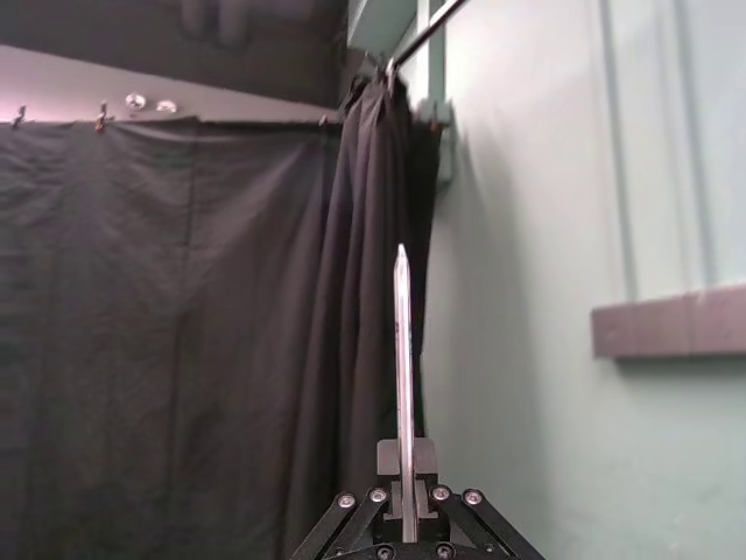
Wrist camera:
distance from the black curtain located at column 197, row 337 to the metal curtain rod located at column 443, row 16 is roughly 97.4 centimetres
